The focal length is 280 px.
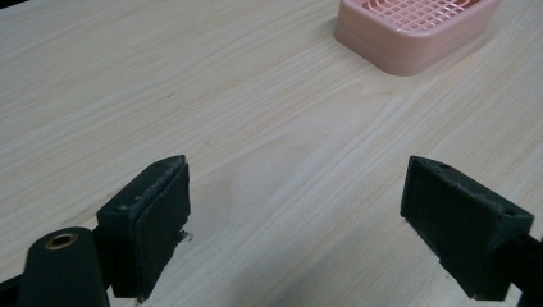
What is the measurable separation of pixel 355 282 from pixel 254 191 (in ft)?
0.232

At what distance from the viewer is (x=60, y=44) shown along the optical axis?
0.259 meters

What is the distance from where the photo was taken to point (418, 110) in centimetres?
19.4

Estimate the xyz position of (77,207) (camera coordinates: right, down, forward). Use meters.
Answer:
(-0.113, 0.032, 0.161)

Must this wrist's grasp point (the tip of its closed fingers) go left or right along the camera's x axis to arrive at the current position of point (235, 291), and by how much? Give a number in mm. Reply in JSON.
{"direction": "left", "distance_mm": 27}

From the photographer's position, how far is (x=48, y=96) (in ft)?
0.714

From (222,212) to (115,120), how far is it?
0.364 feet

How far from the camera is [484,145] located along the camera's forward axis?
0.174m

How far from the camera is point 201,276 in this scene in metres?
0.137

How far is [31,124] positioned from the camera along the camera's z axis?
0.201 meters

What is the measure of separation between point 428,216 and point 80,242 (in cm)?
9.4

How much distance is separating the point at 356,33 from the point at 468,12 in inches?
3.14

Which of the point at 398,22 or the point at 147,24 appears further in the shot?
the point at 147,24

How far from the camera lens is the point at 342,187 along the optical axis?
0.531 feet

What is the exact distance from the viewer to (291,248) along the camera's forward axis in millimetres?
143

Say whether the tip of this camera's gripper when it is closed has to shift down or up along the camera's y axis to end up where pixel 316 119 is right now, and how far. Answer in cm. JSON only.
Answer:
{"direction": "up", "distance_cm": 3.1}

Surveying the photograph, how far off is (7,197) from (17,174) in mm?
16

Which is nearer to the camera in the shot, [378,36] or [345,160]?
[345,160]

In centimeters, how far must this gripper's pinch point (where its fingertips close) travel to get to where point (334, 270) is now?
5.9

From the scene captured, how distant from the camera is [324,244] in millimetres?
143

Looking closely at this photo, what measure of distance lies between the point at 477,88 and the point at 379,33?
0.082 m

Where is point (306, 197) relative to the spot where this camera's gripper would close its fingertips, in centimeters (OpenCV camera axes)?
(1.0, 1.8, 4.6)

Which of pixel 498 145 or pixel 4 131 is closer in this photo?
pixel 498 145

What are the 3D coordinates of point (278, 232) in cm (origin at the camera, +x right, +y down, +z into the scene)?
(0.4, 4.2, 14.8)

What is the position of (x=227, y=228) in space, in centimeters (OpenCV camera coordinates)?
(-2.4, 4.0, 15.1)

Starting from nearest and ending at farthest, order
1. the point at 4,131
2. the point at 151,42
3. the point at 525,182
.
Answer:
the point at 525,182 < the point at 4,131 < the point at 151,42

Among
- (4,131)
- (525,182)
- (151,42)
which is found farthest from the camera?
(151,42)
